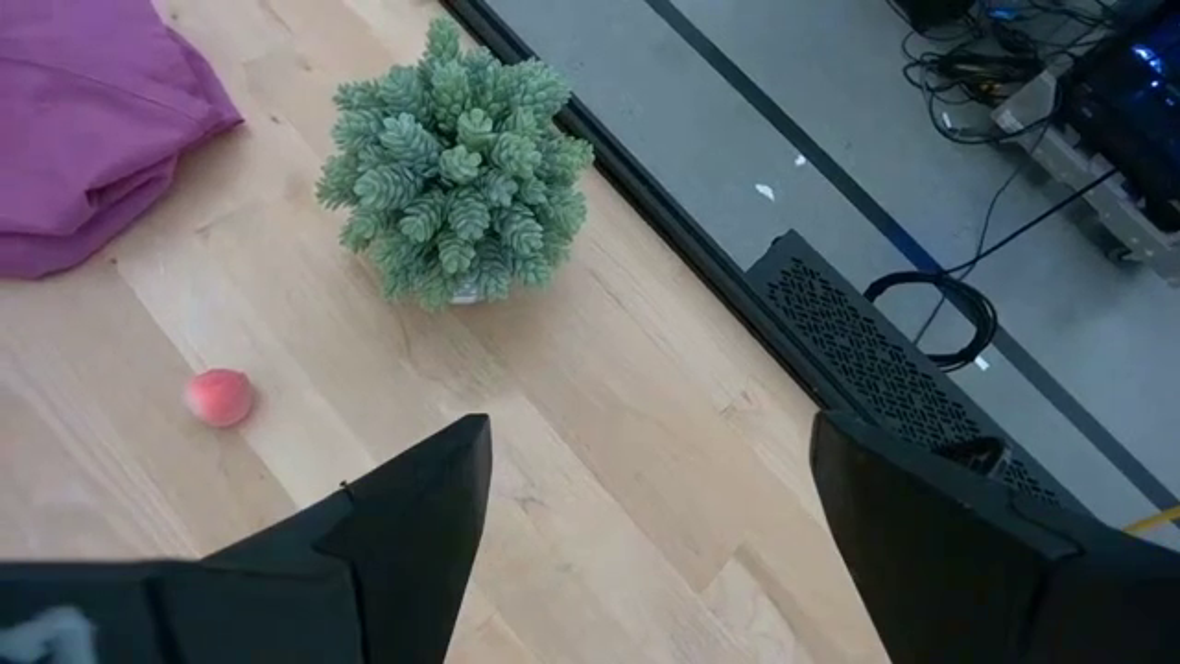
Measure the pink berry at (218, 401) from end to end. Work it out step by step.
Physical size ≈ 3.3 cm
Edge pixels: (214, 427), (225, 369)
Size in pixels = √((225 − 214)² + (427 − 369)²) = 59 px
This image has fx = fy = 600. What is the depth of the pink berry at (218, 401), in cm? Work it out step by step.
Distance from the camera = focal length × physical size / size in pixels = 600 × 3.3 / 59 = 33.6 cm
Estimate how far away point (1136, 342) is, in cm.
168.4
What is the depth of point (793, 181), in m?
1.633
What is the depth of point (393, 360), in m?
0.390
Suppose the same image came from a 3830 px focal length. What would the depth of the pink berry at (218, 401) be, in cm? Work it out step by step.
Distance from the camera = focal length × physical size / size in pixels = 3830 × 3.3 / 59 = 214.2 cm
